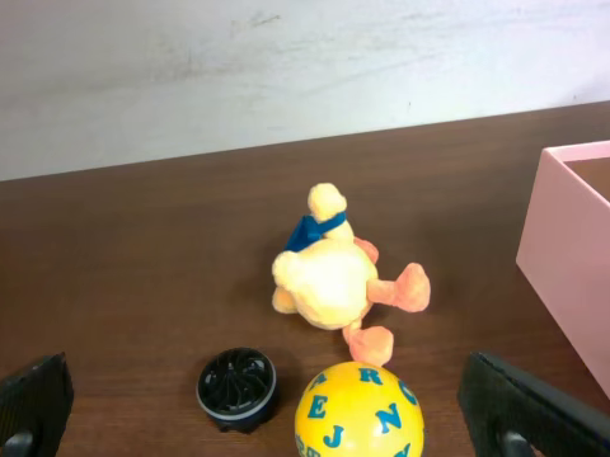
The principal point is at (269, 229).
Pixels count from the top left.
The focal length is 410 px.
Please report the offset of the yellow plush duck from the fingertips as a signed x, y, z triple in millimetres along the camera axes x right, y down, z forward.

(44, 6, 190)

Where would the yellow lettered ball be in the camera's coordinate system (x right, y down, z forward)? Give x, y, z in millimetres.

(45, 93, 206)

